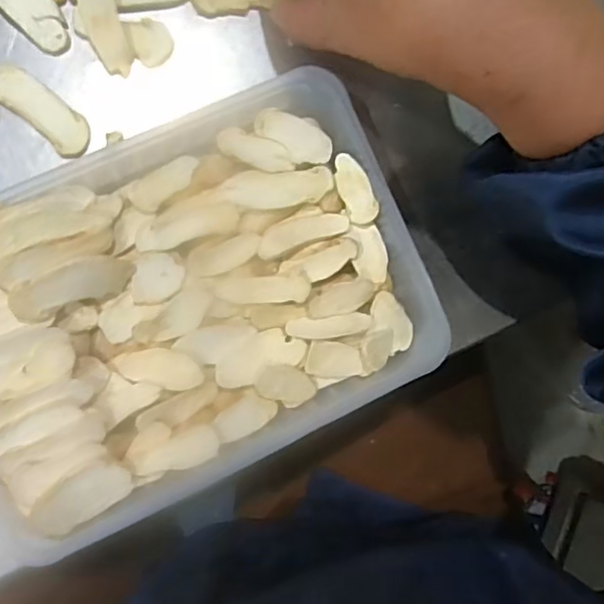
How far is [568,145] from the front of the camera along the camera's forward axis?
23.3 cm

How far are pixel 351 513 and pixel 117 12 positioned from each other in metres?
0.346

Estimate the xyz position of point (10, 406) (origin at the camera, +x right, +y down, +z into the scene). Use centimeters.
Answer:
(-12.7, 4.6, 25.0)

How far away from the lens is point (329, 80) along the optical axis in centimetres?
29.4

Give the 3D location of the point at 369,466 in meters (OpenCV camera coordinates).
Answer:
(0.047, 0.117, 0.423)

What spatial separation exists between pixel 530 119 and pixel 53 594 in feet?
1.155

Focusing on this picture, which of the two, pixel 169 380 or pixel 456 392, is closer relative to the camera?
pixel 169 380

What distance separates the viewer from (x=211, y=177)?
29.5 centimetres

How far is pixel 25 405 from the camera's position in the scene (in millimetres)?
253

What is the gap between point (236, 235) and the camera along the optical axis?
29.5 centimetres

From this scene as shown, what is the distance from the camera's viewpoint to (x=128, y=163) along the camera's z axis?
28.5cm

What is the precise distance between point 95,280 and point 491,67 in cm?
18.2

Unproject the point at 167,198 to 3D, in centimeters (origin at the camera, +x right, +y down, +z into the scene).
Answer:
(-6.5, -4.9, 28.6)

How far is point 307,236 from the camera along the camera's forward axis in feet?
0.981

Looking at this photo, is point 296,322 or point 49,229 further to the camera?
point 296,322

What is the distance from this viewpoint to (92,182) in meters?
0.278

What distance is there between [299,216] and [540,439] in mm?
837

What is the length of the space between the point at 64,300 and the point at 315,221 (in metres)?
0.125

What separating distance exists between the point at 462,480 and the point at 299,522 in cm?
11.7

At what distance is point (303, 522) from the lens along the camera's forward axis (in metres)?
0.424

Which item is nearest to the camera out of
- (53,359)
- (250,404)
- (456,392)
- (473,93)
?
(473,93)

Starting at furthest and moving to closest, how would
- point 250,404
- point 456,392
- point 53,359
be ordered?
point 456,392 → point 250,404 → point 53,359

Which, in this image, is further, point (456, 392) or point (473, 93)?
point (456, 392)
